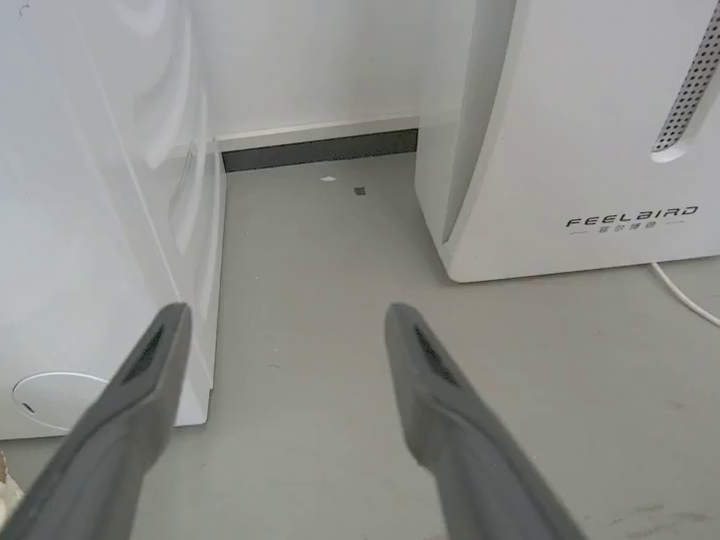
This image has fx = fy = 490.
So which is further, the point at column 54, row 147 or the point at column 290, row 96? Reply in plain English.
The point at column 290, row 96 is deeper.
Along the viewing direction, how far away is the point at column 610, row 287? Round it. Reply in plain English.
Looks like 66 cm.
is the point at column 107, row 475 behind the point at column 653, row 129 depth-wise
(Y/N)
N.
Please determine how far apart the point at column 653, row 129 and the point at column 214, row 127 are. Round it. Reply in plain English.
60 cm
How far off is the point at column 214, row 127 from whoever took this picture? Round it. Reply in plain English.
Estimated at 81 cm.
